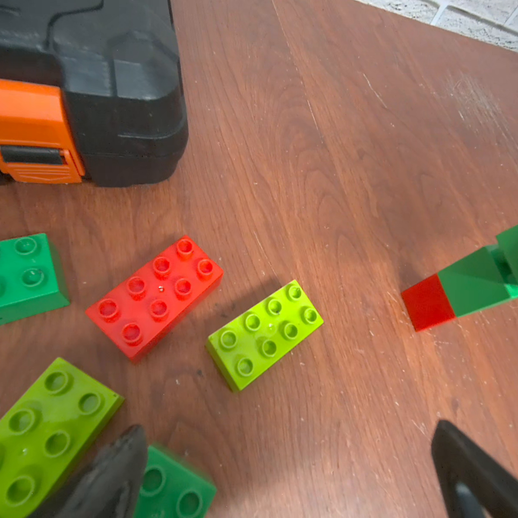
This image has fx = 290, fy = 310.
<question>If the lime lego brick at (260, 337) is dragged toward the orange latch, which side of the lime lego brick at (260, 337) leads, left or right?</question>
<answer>Left.</answer>
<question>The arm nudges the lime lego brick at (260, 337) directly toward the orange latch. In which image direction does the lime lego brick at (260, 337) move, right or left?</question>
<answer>Left.</answer>
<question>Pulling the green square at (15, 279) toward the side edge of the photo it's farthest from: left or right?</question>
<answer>Right.</answer>
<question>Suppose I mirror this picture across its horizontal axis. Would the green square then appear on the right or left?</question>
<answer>Left.</answer>
